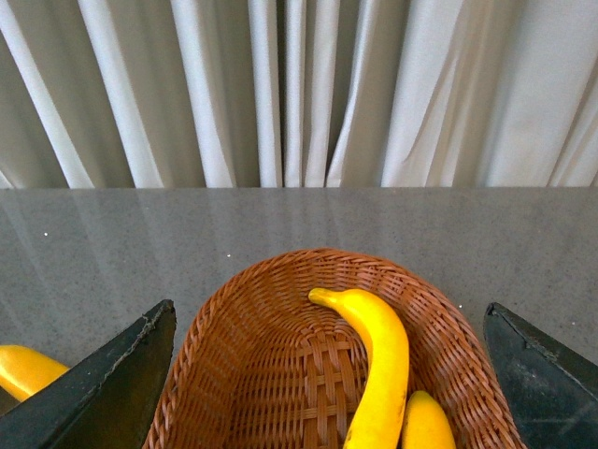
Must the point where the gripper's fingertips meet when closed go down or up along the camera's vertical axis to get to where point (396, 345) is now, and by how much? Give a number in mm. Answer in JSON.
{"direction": "down", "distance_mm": 75}

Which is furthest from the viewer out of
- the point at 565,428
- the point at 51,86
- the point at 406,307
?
the point at 51,86

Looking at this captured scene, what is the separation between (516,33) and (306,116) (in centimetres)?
32.9

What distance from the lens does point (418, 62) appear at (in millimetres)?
523

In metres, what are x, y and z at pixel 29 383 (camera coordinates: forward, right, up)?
(0.306, -0.224, -0.129)

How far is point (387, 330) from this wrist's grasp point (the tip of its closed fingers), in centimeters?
24.2

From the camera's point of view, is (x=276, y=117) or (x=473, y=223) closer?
(x=473, y=223)

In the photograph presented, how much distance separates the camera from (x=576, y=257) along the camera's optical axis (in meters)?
0.484

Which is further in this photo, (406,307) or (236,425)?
(406,307)

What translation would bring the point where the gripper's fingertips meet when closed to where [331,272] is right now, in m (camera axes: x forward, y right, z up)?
(0.292, 0.026, -0.024)

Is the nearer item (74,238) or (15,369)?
(15,369)

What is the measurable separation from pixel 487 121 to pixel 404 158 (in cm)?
15.5

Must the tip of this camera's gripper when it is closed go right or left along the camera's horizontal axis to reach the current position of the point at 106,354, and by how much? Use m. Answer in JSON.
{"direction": "left", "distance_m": 0.047}

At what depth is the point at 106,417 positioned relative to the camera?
0.227 ft

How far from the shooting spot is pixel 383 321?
1.090 ft

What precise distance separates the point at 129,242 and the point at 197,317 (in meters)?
0.266

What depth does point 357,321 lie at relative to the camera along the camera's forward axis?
13.69 inches

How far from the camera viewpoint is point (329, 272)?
0.393 meters

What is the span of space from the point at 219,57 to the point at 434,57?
31.5cm

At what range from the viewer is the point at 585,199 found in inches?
24.17

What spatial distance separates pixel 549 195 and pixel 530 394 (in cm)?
66.6

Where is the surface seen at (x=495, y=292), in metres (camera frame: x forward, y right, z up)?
(0.434, 0.231, -0.075)

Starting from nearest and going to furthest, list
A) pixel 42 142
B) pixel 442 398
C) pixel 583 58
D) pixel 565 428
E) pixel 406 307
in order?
1. pixel 565 428
2. pixel 442 398
3. pixel 406 307
4. pixel 583 58
5. pixel 42 142

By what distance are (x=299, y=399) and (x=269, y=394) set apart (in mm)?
26

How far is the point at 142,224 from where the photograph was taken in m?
0.576

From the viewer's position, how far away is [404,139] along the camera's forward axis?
1.957 ft

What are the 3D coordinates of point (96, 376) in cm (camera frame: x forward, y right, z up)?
(6.9, -3.8, -2.8)
